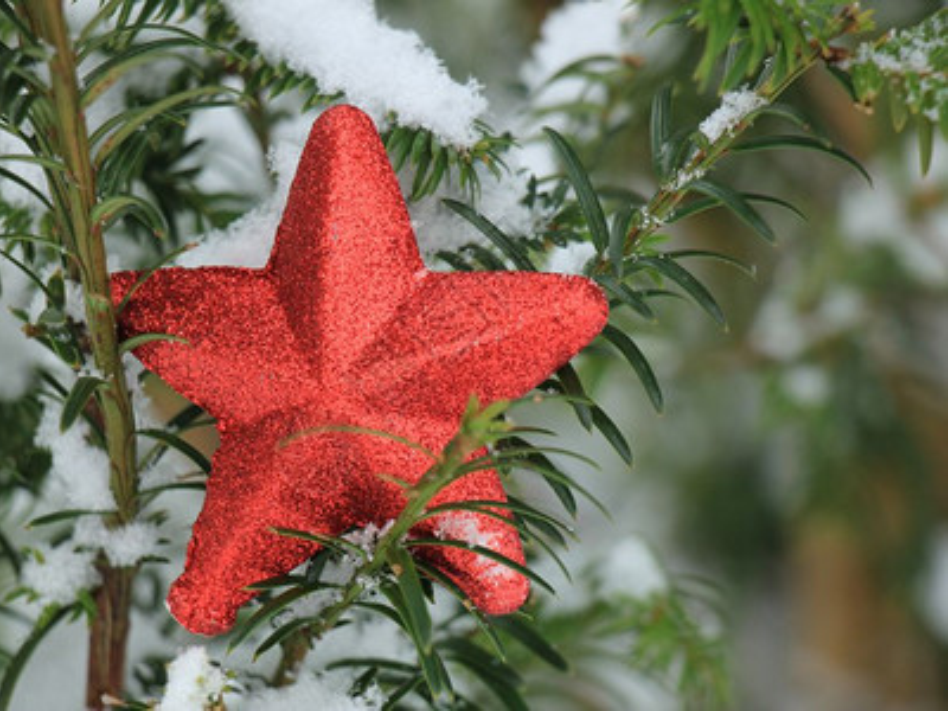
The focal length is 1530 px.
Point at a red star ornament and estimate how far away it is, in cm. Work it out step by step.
Pixel: (344, 373)
Edges: (202, 633), (406, 212)
Apparent span = √((406 − 202)² + (633 − 212)²) = 468 px
Actual span ≈ 9.5 cm
Depth = focal length × actual span ÷ apparent span = 1530 × 9.5 ÷ 468 = 31.1 cm
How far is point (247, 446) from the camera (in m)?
0.32
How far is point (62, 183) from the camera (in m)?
0.30
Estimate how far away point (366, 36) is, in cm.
33.1
